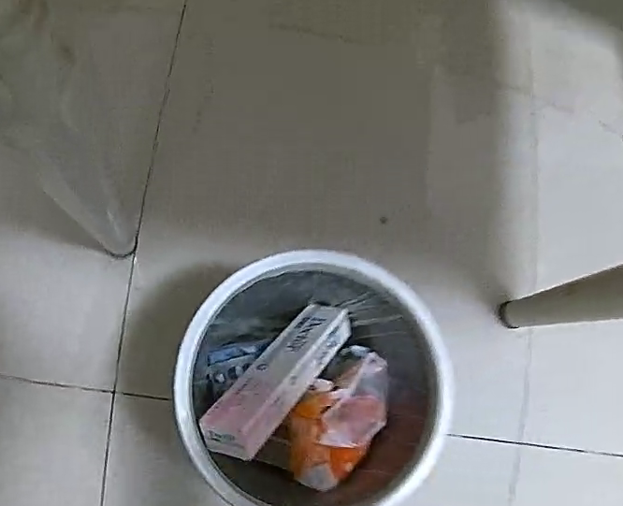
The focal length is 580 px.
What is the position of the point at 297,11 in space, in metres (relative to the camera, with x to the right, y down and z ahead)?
(-0.016, -0.452, 0.997)

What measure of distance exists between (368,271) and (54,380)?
1.517 ft

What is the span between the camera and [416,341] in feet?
1.960

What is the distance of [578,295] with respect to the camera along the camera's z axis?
68.3 cm

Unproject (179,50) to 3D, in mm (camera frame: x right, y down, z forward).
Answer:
(-212, -355, 922)

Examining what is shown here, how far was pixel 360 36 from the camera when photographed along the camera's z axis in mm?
1011

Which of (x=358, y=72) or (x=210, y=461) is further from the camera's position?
(x=358, y=72)

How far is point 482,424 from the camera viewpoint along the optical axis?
2.838 feet

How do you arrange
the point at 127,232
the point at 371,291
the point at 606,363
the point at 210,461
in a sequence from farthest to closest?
the point at 606,363 → the point at 127,232 → the point at 371,291 → the point at 210,461

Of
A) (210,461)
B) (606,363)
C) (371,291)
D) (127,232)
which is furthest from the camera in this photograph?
(606,363)

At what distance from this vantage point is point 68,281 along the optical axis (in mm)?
776

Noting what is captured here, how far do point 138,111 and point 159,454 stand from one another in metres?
0.532

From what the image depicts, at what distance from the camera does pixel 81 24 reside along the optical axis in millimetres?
904

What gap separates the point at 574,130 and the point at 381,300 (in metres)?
0.716

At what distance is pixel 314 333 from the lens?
61.3cm

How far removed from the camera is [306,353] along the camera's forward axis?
591 mm

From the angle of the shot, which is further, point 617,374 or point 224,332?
point 617,374

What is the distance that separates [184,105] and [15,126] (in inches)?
20.77

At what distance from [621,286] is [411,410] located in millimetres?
286

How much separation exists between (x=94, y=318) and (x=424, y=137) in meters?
0.619

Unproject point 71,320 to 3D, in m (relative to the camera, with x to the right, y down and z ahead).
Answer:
(-0.340, 0.086, 0.760)

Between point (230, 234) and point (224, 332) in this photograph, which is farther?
point (230, 234)

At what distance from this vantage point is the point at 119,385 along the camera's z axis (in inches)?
29.51
